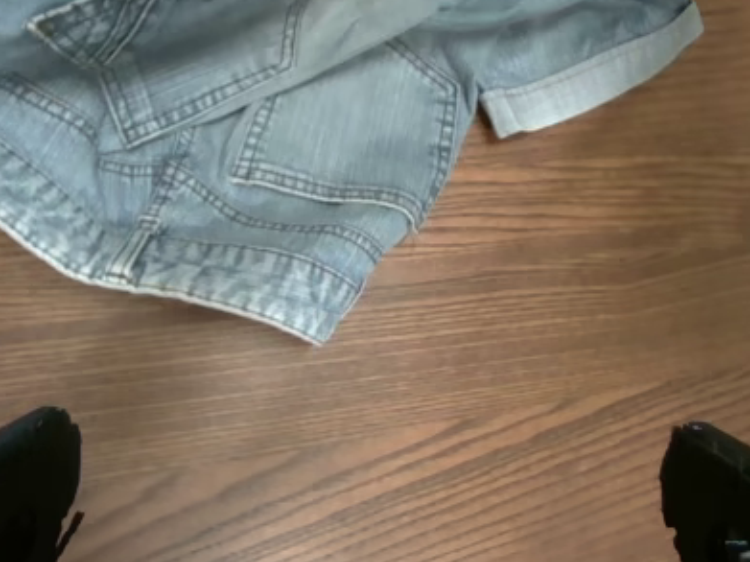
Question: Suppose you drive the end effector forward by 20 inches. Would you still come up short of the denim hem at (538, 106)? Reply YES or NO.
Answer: NO

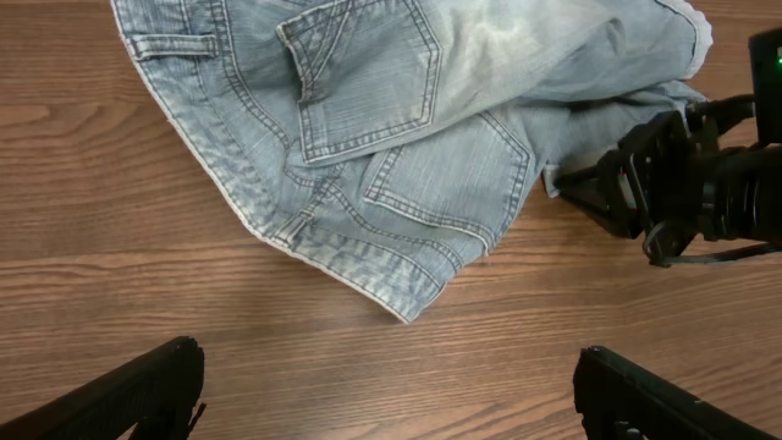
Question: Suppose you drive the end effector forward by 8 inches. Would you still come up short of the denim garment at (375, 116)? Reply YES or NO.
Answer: YES

